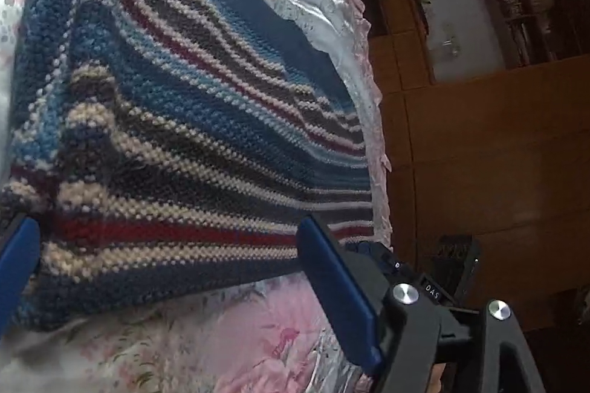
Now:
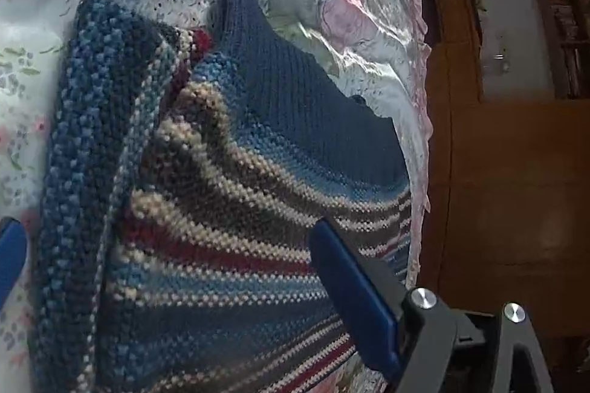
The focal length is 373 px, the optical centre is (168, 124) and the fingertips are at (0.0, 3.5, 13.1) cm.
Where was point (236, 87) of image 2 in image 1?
out of view
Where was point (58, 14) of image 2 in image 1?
out of view
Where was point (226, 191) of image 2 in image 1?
[167, 1]
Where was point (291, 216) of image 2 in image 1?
[228, 50]
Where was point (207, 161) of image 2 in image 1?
out of view
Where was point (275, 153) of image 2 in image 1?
out of view
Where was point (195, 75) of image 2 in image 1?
out of view
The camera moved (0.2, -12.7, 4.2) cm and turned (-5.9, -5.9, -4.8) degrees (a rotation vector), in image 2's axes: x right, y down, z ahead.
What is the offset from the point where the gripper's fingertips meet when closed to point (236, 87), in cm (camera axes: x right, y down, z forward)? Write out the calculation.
Match in image 1: out of view, so can't triangulate
Estimated depth ~ 16.0 cm
Right of the camera = (x - centre x) * depth / focal length = (236 - 168) * 16.0 / 373 = 2.9 cm
Down from the camera = (y - centre y) * depth / focal length = (87 - 124) * 16.0 / 373 = -1.6 cm
Offset = (right, down, depth) - fingertips = (2.9, -1.6, 16.0) - (0.0, 3.5, 13.1) = (2.9, -5.1, 2.9) cm
If I closed now, would that point be between the fingertips? no
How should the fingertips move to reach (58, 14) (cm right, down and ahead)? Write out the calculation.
Match in image 1: out of view, so can't triangulate
Estimated depth ~ 12.2 cm
Right of the camera ~ -3.8 cm
Down from the camera ~ -3.8 cm
Offset = (right, down, depth) - fingertips = (-3.8, -3.8, 12.2) - (0.0, 3.5, 13.1) = (-3.8, -7.3, -0.9) cm
If I closed now, would that point be between the fingertips? no
